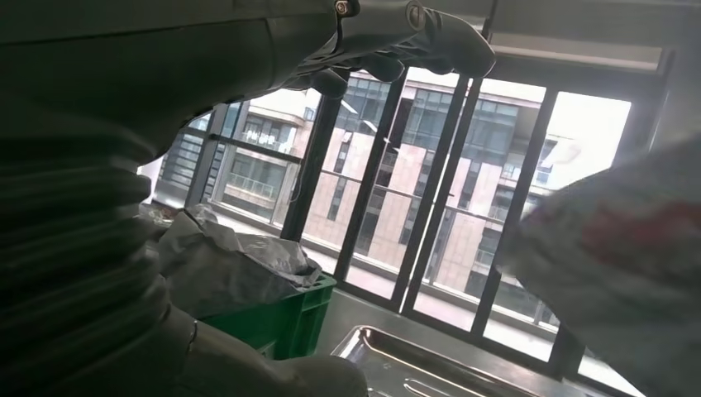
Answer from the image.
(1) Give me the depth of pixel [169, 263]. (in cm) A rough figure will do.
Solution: It's 22 cm away.
